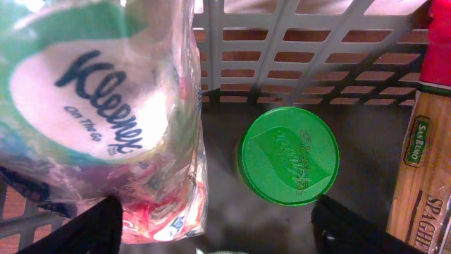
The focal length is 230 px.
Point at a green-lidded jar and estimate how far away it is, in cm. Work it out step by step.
Position in the image: (287, 152)
Endpoints: (249, 129), (331, 185)
Size in pixels = sqrt((331 - 249)^2 + (185 - 129)^2) = 99 px
Actual size: about 6.3 cm
Distance = focal length * actual size / size in pixels = 230 * 6.3 / 99 = 14.6 cm
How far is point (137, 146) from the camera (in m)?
0.075
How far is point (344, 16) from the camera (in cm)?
12.2
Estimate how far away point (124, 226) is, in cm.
11.5
